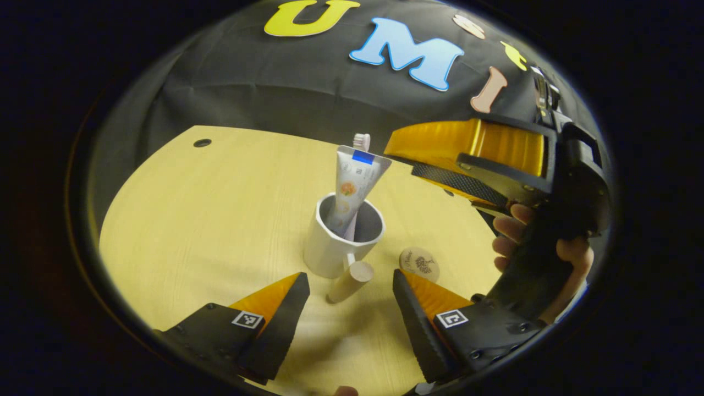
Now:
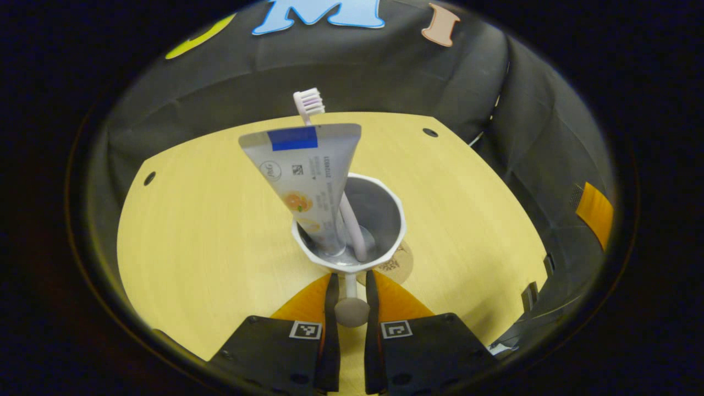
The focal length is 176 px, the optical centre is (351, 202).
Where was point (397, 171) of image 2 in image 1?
[425, 211]
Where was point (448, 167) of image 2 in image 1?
[457, 217]
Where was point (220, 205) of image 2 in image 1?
[294, 197]
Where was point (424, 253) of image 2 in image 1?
[442, 268]
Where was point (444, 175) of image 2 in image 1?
[454, 221]
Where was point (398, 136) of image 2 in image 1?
[425, 186]
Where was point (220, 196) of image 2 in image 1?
[293, 190]
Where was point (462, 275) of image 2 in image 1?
[464, 288]
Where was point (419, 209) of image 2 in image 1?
[438, 239]
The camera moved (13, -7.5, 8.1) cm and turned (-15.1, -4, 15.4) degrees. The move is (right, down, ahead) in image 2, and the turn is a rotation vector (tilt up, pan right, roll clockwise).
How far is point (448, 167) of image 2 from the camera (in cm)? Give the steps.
In image 1: (457, 217)
Lens distortion: too large to triangulate
Depth: about 39.8 cm
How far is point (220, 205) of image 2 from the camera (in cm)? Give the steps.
In image 1: (294, 197)
Lens distortion: too large to triangulate
Depth: about 24.7 cm
